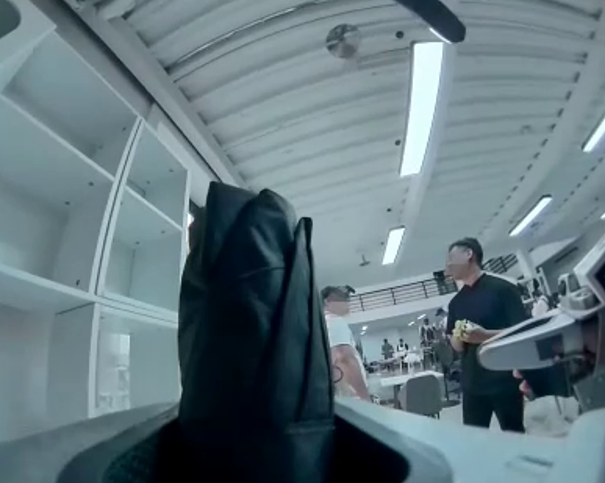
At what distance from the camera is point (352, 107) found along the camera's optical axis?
73.73 inches

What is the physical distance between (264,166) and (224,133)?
514 millimetres

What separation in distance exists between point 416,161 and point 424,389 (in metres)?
2.12

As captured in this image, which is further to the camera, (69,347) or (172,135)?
(172,135)

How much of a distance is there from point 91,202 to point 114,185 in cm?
8.9

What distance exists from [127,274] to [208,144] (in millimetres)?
1326

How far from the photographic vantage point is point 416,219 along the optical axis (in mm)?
3518

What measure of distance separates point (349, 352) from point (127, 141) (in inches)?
58.37

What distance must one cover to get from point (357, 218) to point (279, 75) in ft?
6.96

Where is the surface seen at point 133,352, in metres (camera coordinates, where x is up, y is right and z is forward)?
(-0.335, -0.525, 0.562)

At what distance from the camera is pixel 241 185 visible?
2.23m

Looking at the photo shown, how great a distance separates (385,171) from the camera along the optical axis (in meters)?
2.58

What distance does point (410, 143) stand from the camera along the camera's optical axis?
1847mm

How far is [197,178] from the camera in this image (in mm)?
1800

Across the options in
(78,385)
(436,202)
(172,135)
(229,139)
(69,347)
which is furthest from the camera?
(436,202)

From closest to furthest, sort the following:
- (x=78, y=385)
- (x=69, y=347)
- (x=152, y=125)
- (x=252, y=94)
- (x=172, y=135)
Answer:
(x=78, y=385) < (x=69, y=347) < (x=152, y=125) < (x=172, y=135) < (x=252, y=94)

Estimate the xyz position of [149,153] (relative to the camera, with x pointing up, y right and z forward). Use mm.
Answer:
(349, -544, 756)

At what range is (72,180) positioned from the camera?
16.98 inches

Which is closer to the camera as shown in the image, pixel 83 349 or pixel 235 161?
pixel 83 349

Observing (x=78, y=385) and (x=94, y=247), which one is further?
(x=94, y=247)

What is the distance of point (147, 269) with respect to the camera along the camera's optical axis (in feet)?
2.27

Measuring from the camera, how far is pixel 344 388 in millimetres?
1269

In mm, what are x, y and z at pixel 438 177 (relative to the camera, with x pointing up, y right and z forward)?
(802, 1630, 2765)
